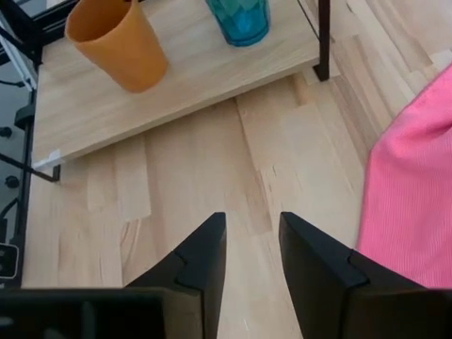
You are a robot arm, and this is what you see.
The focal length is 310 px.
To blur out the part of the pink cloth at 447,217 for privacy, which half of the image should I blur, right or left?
right

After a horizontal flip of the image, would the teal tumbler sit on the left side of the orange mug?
yes

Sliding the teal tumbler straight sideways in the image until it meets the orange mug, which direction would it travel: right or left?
left

